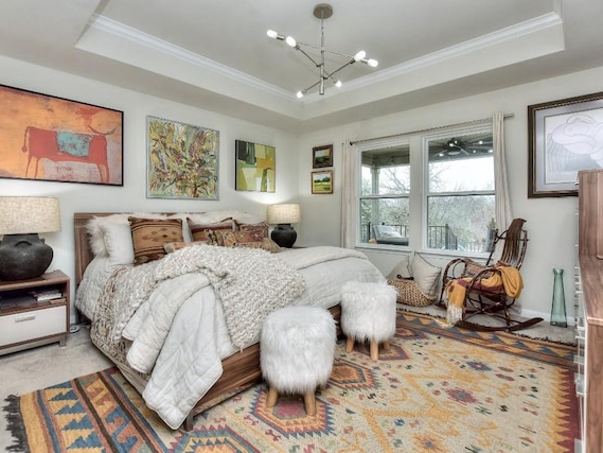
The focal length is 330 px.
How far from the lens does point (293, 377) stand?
1.75 meters

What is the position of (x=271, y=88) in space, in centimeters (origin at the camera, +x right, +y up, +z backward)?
(-37, 175, -418)

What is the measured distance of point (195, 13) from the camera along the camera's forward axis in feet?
8.81

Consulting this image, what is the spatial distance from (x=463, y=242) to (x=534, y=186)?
957 mm

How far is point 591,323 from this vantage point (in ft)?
2.76

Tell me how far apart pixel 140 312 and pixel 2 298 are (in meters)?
1.69

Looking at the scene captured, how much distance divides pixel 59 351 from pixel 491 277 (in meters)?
3.71

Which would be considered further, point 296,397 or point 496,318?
point 496,318

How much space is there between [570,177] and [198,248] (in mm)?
3424

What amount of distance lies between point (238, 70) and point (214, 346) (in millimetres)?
3161

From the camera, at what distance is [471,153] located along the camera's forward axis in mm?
3827

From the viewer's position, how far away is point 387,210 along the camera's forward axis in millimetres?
4576

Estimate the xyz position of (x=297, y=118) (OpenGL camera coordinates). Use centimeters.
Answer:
(-5, 151, -458)

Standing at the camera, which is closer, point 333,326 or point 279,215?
point 333,326

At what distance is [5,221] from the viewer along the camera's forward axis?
244cm

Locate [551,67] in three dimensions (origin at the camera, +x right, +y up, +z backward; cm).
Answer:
(229, 146, -294)

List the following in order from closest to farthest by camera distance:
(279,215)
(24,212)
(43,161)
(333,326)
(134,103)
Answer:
(333,326) → (24,212) → (43,161) → (134,103) → (279,215)

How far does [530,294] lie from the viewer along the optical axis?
3.35m

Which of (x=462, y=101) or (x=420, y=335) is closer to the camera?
(x=420, y=335)

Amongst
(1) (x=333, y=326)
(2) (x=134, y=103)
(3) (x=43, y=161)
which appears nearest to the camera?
(1) (x=333, y=326)

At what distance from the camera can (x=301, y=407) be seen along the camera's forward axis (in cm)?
183

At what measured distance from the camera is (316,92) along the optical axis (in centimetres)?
436

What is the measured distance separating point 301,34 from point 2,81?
2563 millimetres
